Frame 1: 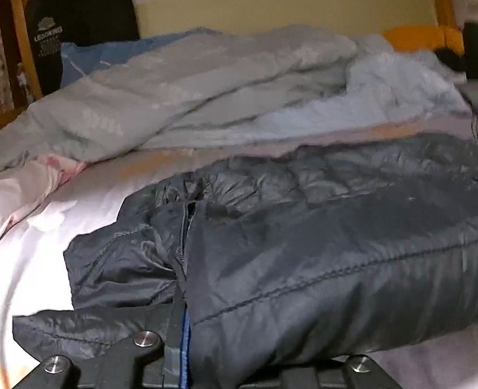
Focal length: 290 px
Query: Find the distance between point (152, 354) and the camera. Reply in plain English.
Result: Maybe 73 mm.
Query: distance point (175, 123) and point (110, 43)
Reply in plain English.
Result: Roughly 614 mm in a straight line.
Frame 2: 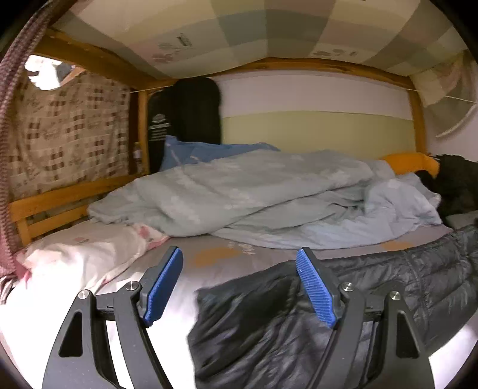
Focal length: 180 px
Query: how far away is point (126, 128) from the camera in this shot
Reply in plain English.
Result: Roughly 933 mm from the viewpoint.
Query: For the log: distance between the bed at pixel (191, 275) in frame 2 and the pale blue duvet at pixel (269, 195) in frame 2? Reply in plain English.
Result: approx 367 mm
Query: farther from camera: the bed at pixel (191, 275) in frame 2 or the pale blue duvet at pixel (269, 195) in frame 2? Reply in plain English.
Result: The pale blue duvet is further.
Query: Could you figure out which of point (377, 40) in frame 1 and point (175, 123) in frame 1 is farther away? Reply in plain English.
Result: The farther one is point (377, 40) in frame 1.
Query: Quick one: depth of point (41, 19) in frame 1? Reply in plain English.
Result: I'd say 891 mm.
